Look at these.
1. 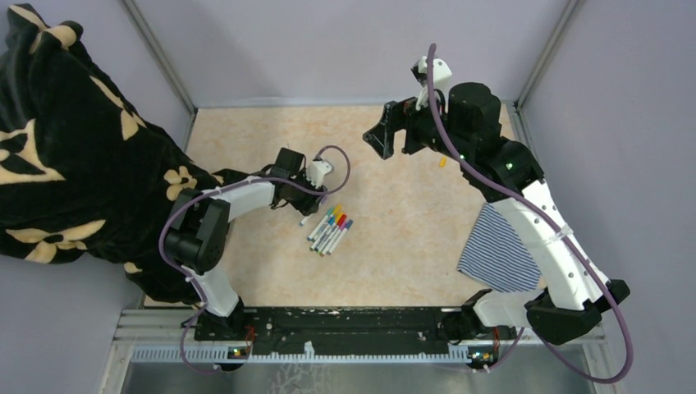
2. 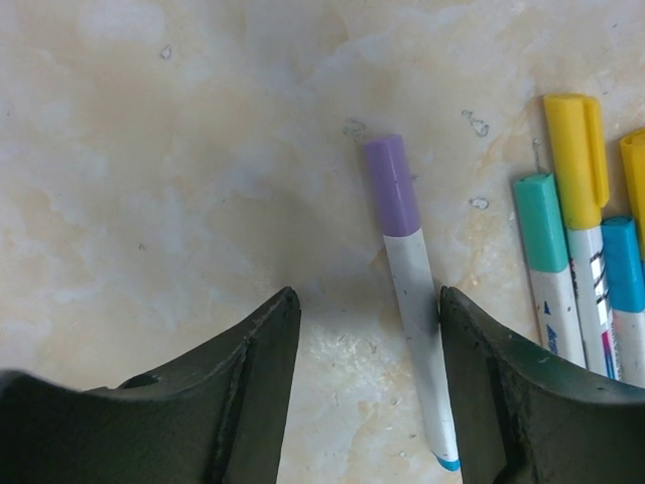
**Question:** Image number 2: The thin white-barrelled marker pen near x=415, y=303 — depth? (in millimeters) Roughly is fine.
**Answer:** 144 millimeters.

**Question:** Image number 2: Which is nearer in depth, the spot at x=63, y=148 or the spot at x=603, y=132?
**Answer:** The spot at x=603, y=132.

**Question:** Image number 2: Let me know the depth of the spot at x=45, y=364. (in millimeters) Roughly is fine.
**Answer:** 171 millimeters.

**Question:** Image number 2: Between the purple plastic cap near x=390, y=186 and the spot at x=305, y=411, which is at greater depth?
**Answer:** The spot at x=305, y=411.

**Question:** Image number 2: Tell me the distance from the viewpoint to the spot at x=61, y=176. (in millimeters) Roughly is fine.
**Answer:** 150 millimeters.

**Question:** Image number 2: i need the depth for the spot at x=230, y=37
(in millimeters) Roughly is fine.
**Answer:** 132 millimeters.

